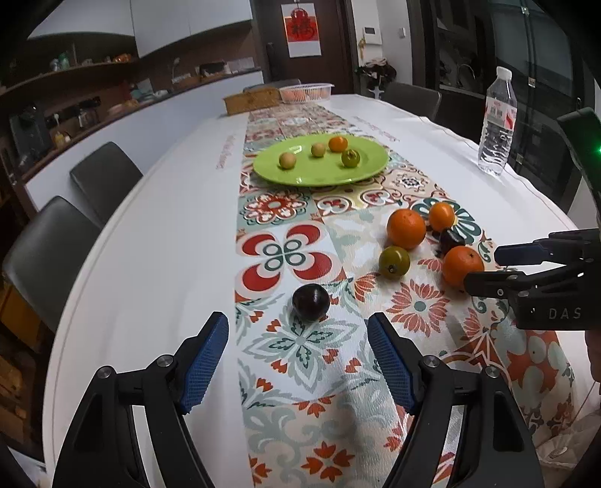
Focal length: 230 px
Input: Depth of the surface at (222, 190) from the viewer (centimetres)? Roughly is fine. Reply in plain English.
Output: The depth of the surface at (222, 190) is 34 centimetres.
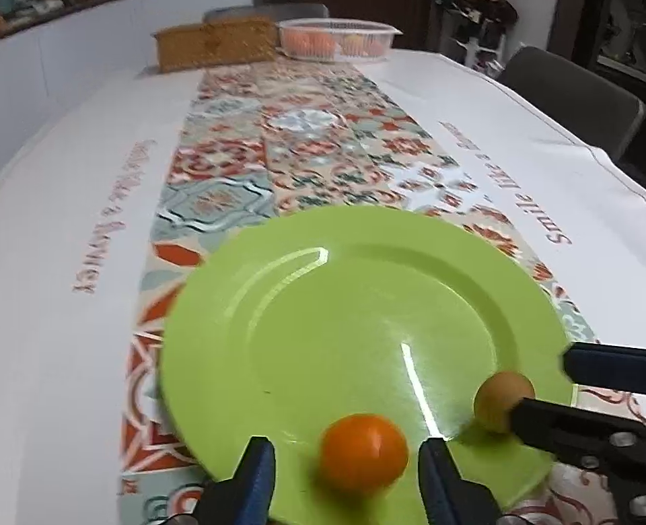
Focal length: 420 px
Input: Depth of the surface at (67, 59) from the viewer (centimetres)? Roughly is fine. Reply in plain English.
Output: The depth of the surface at (67, 59) is 139 centimetres.
